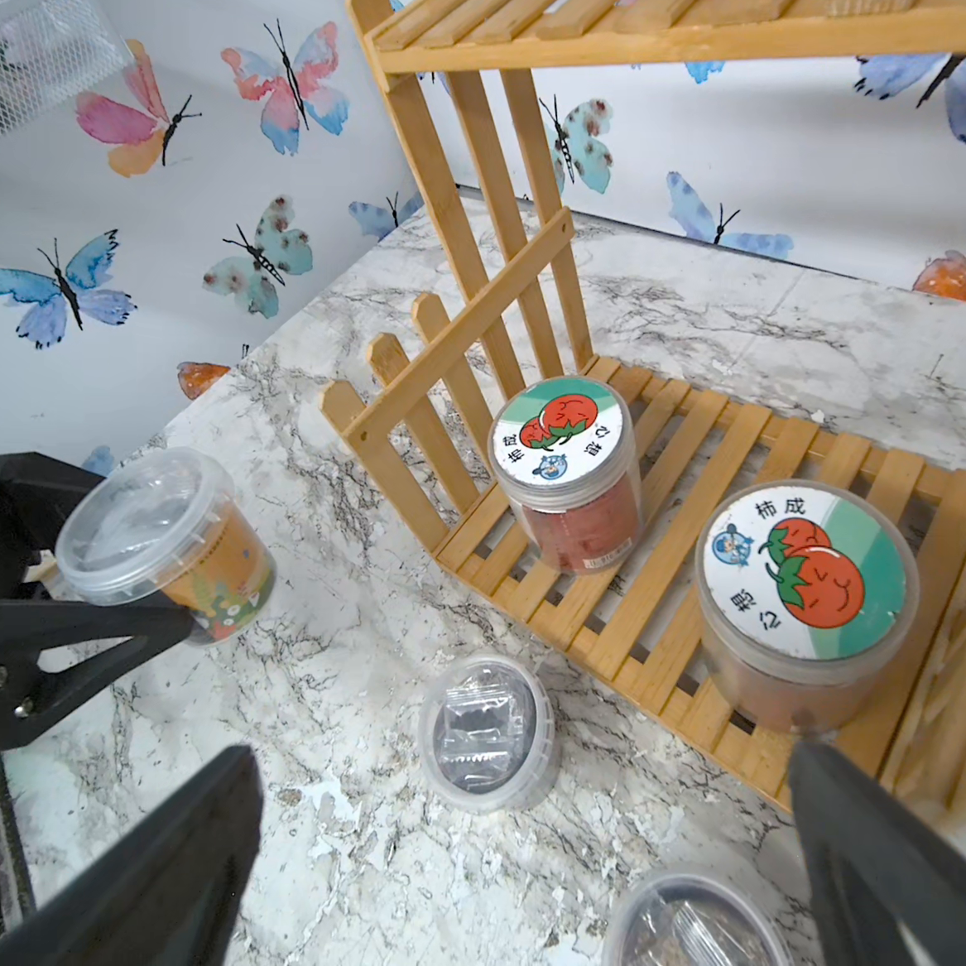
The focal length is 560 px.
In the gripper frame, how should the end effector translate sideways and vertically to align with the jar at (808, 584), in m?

right: 0.120, down: 0.055

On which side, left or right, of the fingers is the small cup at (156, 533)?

left

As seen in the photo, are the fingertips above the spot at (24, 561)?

no

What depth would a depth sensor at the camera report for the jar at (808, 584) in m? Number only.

0.228

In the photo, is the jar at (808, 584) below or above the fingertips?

above

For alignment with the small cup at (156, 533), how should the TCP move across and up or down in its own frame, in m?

left: 0.146, down: 0.036

